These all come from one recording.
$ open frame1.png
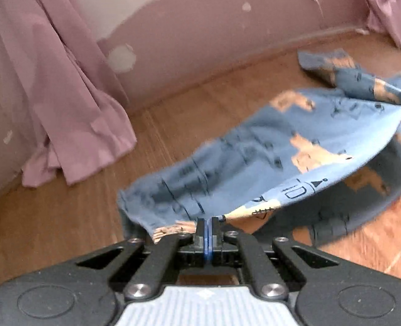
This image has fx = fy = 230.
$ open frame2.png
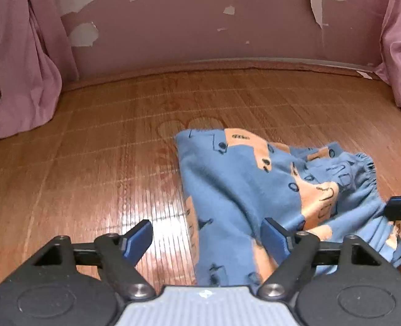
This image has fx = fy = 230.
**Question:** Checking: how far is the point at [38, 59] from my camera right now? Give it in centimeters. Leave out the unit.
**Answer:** 34.1

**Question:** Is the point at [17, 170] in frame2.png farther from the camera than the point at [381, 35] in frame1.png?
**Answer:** No.

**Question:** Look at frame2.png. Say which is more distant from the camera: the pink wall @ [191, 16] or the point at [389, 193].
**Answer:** pink wall @ [191, 16]

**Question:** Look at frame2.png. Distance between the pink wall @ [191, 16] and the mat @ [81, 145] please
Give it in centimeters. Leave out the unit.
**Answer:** 34.5

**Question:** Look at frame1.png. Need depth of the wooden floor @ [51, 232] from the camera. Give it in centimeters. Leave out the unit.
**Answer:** 28.6

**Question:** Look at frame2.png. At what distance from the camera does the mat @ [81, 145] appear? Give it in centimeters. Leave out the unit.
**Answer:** 27.0

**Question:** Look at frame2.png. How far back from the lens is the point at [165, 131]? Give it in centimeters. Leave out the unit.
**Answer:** 29.0

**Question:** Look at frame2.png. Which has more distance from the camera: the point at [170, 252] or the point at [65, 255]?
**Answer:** point at [170, 252]

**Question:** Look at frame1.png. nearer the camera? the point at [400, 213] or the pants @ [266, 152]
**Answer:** point at [400, 213]

